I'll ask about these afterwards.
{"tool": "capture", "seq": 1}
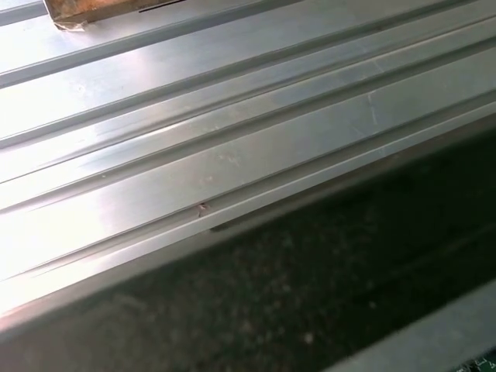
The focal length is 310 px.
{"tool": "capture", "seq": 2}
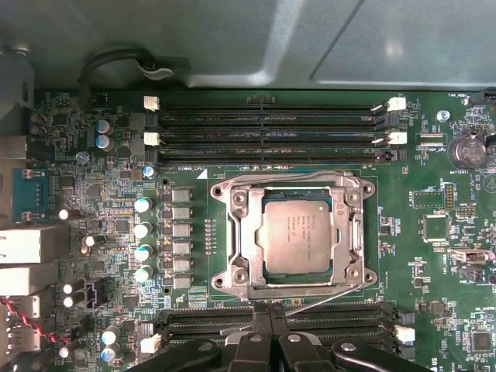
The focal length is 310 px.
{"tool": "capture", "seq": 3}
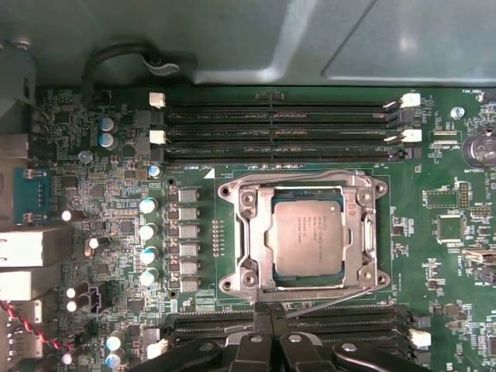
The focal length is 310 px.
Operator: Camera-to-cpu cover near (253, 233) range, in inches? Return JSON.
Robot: {"answer_in": 7.0}
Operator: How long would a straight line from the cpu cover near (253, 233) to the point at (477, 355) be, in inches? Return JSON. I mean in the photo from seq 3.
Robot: {"answer_in": 6.3}
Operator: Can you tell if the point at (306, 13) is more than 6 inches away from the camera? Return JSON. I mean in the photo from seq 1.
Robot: {"answer": true}
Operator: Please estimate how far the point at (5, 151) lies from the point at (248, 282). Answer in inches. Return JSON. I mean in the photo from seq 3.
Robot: {"answer_in": 5.7}
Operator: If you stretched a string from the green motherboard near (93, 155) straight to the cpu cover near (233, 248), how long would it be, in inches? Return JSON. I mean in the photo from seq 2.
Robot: {"answer_in": 4.0}
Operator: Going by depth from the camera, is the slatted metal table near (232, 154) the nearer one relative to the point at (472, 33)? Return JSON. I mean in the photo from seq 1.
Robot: {"answer": true}
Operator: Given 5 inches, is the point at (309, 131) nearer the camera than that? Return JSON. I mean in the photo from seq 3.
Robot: {"answer": false}
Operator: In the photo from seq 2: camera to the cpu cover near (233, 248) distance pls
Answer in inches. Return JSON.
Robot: {"answer_in": 7.3}
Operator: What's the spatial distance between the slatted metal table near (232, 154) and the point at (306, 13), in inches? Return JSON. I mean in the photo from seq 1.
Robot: {"answer_in": 4.6}
